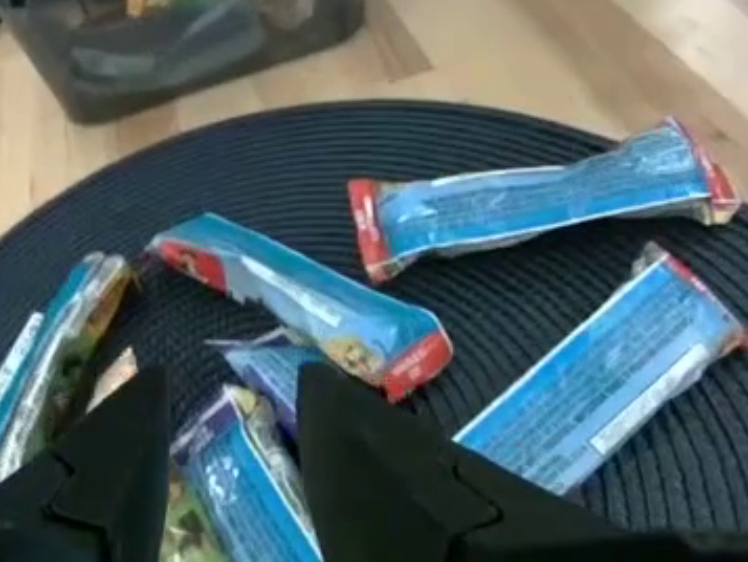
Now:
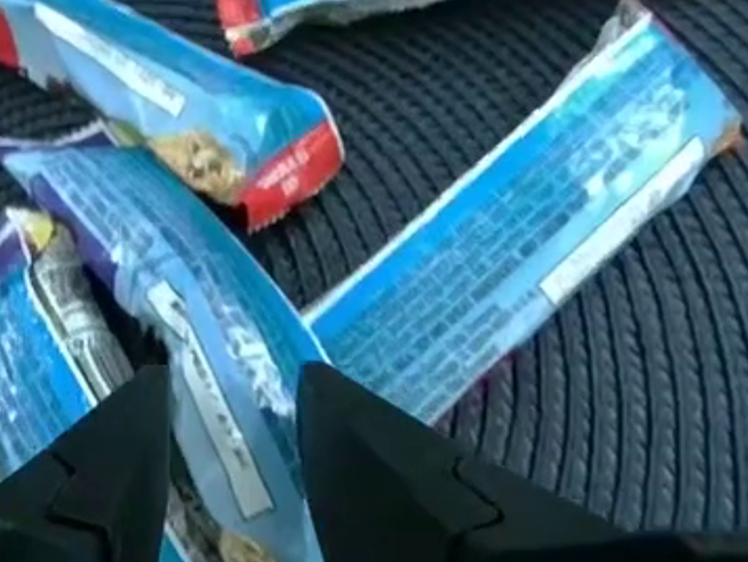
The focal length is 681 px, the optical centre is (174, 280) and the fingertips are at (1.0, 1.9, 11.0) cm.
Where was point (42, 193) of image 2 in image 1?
[251, 377]
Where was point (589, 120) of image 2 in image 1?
[619, 330]
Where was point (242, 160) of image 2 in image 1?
[380, 356]
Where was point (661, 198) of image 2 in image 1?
[676, 383]
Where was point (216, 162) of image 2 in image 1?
[364, 357]
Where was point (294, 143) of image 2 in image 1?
[416, 345]
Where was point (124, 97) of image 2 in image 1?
[301, 315]
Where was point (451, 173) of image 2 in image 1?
[533, 362]
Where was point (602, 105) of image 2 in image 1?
[629, 320]
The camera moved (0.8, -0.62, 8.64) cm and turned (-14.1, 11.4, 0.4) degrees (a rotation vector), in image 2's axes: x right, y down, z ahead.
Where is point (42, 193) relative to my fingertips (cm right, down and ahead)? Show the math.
In image 1: (251, 377)
Lens distortion: small
With the camera's turn undone = (251, 377) rotated by (14.1, -11.4, -0.4) degrees = (114, 208)
Shift in x = 114 - 42 = 72 px
Pixels from centre = 114 - 174 = -60 px
Depth = (focal length × move right - pixels from centre × move ahead) / shift = (681 × 0.8 - (-60) × 8.64) / 72 = (544.8 - (-518.4)) / 72 = 1063.2 / 72 = 14.8 cm
Right of the camera = (x - centre x) × depth / focal length = (42 - 174) × 14.8 / 681 = -2.9 cm
Down from the camera = (y - centre y) × depth / focal length = (193 - 280) × 14.8 / 681 = -1.9 cm
From the fingertips = (right, down, depth) - fingertips = (-2.9, -1.9, 14.8) - (1.0, 1.9, 11.0) = (-3.9, -3.8, 3.8) cm
Between the fingers? no
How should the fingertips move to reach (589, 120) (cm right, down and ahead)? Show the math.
In image 1: (619, 330)
Lens distortion: small
With the camera's turn undone = (619, 330) rotated by (14.1, -11.4, -0.4) degrees = (449, 162)
Shift in x = 449 - 589 = -140 px
Pixels from centre = 449 - 174 = 275 px
Depth = (focal length × move right - pixels from centre × move ahead) / shift = (681 × 0.8 - 275 × 8.64) / (-140) = (544.8 - 2376) / (-140) = -1831.2 / (-140) = 13.1 cm
Right of the camera = (x - centre x) × depth / focal length = (589 - 174) × 13.1 / 681 = 8.0 cm
Down from the camera = (y - centre y) × depth / focal length = (120 - 280) × 13.1 / 681 = -3.1 cm
From the fingertips = (right, down, depth) - fingertips = (8.0, -3.1, 13.1) - (1.0, 1.9, 11.0) = (7.0, -5.0, 2.1) cm
Between the fingers? no
